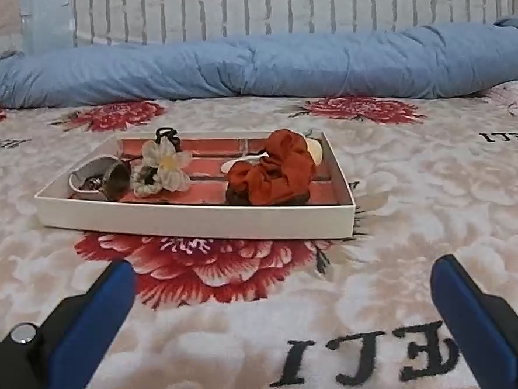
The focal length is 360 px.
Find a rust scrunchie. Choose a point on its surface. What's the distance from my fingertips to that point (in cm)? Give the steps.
Where the fingertips would meet: at (284, 251), depth ~ 12.9 cm
Rust scrunchie: at (281, 176), depth ~ 36.2 cm
Ahead = object depth - fingertip depth = 36.2 - 12.9 = 23.3 cm
Right of the fingertips ~ -0.1 cm
Down from the fingertips ~ -1.2 cm
Straight-line distance = sqrt(ahead**2 + right**2 + down**2) = sqrt(23.3**2 + (-0.1)**2 + (-1.2)**2) = 23.3 cm
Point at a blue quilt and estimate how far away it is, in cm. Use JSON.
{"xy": [450, 59], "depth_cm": 87.5}
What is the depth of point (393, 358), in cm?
19.1
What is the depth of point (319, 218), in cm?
31.9
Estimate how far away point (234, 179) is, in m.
0.361
